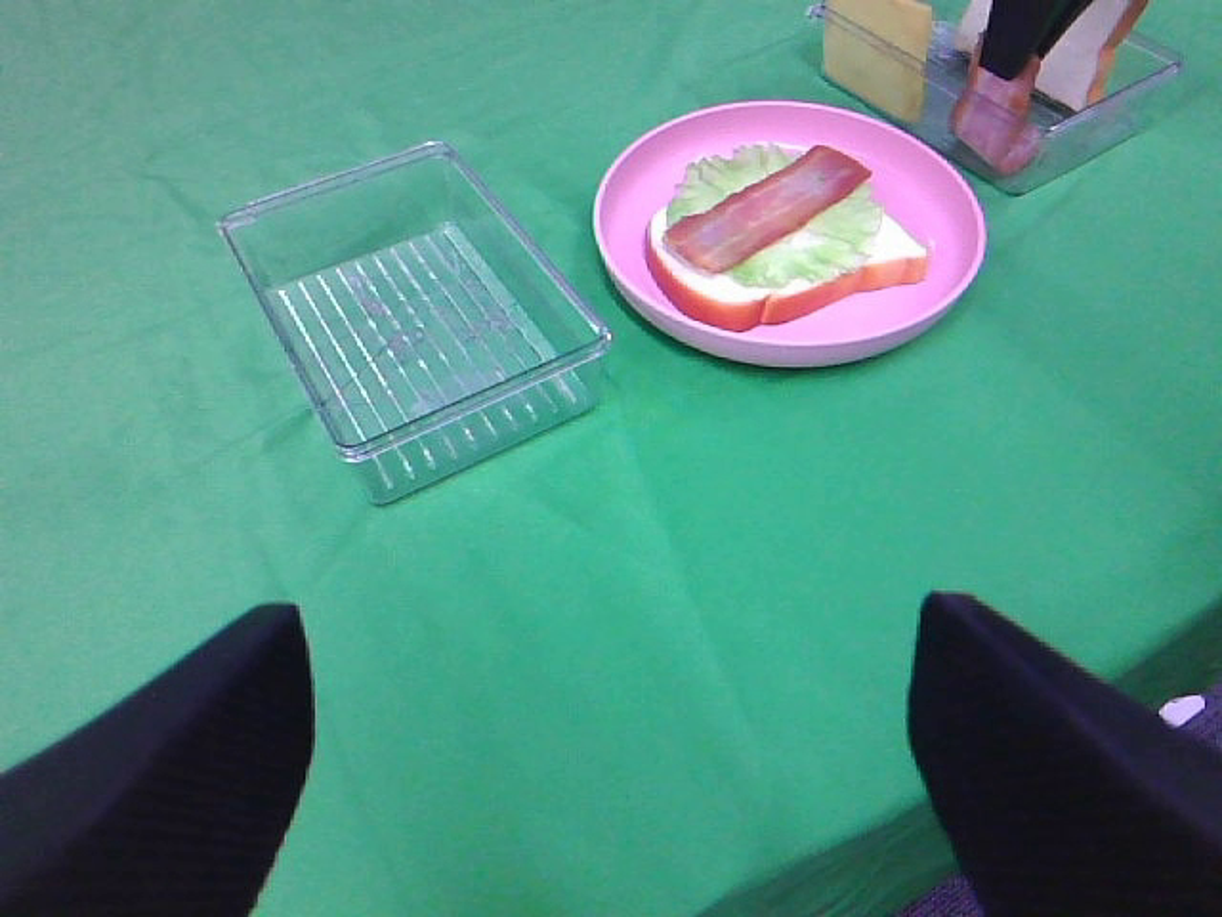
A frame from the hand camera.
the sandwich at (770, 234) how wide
130 millimetres
